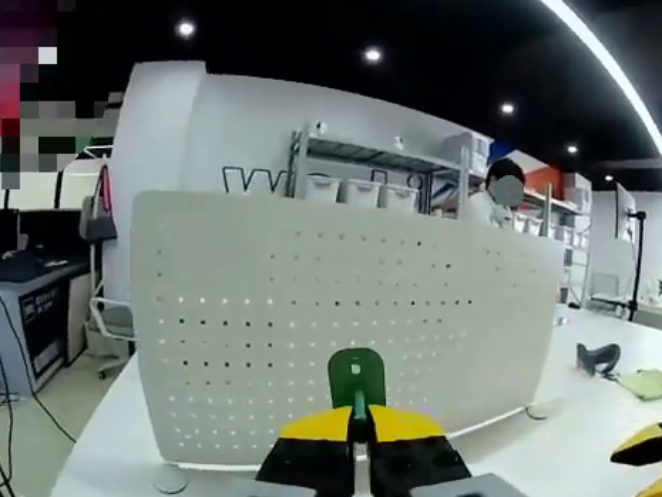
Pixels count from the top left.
Please say whether the green hook located at x=356, y=376 is narrow enough for gripper fingers that open to 3.4 centimetres.
(A) No (B) Yes
B
Would getting the green hook located at x=356, y=376 to the pegboard located at x=319, y=331 involve moving it closer to the camera or farther from the camera?
(A) closer (B) farther
B
